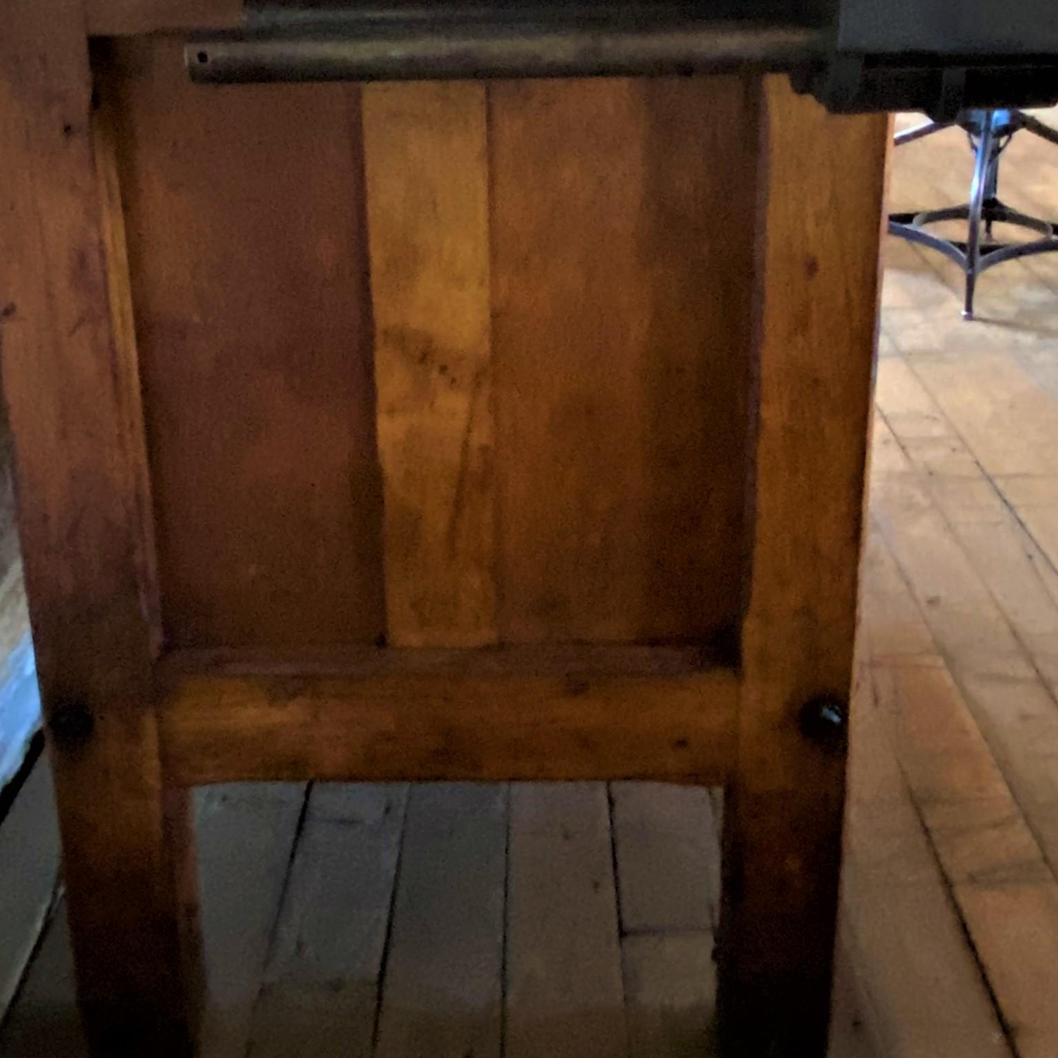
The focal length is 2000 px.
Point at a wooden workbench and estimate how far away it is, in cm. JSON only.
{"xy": [408, 267], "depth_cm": 113.1}
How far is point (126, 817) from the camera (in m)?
1.21
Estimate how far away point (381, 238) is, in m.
1.12
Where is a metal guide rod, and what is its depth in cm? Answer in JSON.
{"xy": [507, 38], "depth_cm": 93.9}
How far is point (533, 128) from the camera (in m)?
1.11
